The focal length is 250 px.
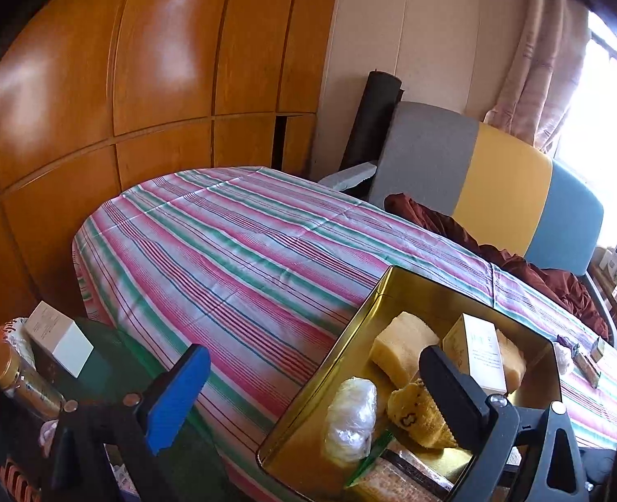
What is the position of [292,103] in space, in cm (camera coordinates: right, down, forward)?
(-8.4, -76.6, 113.7)

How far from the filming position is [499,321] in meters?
0.25

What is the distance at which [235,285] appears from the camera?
0.33m

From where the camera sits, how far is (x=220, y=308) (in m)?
0.29

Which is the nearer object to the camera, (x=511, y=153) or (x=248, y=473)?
(x=248, y=473)

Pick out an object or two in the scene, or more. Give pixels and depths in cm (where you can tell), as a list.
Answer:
- jar (21, 382)
- gold tin (356, 320)
- striped sofa (499, 186): 77.5 cm
- white box (58, 337)
- green side table (99, 354)
- cracker packet (402, 485)

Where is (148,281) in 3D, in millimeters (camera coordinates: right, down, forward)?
(-230, 39, 306)

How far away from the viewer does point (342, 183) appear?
0.80 m

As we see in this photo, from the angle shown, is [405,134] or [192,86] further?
[405,134]

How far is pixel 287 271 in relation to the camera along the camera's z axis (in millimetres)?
363

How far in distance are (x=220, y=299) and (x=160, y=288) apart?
9.2 cm

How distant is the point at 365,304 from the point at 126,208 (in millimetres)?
580

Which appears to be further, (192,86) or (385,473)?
(192,86)

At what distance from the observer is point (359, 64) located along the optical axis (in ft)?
3.60

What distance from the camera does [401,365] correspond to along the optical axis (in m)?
0.21

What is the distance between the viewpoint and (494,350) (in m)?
0.20

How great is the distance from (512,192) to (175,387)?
1.14 meters

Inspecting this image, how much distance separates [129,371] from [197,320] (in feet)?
0.34
